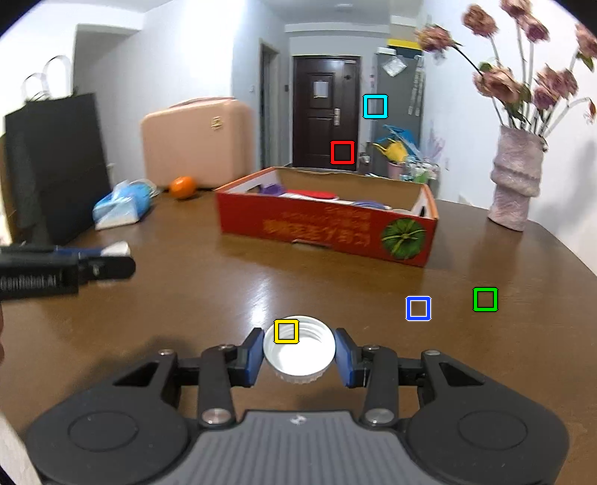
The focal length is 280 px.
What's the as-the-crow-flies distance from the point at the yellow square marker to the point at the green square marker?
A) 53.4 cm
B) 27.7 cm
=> B)
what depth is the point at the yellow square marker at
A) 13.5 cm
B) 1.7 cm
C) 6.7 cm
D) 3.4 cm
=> A)
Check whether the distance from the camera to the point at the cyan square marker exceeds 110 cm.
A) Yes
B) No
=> A)
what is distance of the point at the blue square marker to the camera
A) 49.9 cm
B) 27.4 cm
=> B)
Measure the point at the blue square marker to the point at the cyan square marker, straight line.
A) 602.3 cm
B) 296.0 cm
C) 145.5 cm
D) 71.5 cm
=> B)
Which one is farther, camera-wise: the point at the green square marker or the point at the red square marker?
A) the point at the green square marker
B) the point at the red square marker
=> B)
